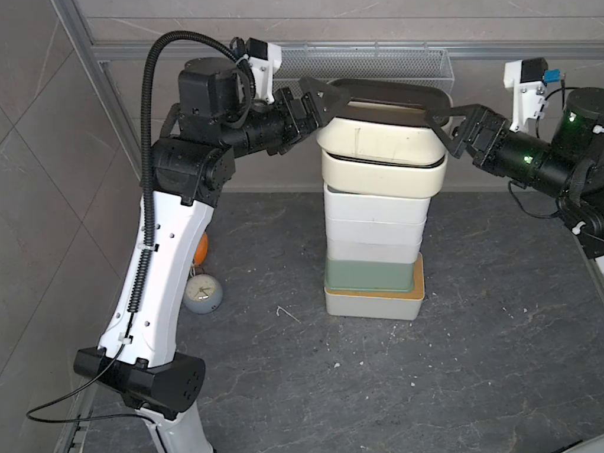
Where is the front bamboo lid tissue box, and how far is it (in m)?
(341, 232), 0.781 m
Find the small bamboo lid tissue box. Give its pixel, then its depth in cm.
(353, 251), 82.7 cm
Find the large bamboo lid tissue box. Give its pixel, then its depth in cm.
(382, 305), 93.2 cm
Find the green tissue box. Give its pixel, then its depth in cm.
(340, 274), 88.5 cm
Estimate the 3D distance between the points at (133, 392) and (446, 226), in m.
0.89
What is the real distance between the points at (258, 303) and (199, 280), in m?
0.15
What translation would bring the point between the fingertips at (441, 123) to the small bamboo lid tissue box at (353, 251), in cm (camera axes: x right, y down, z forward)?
-11.6, 19.1, 22.1
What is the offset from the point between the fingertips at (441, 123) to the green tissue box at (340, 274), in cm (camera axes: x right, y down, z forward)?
-14.1, 24.2, 27.9
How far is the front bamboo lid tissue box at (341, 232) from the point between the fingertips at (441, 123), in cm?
27.2
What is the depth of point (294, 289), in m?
1.03
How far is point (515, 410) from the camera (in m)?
0.85
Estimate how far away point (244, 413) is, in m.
0.85
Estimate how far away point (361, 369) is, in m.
0.90
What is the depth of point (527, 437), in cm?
82.1
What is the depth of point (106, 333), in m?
0.45
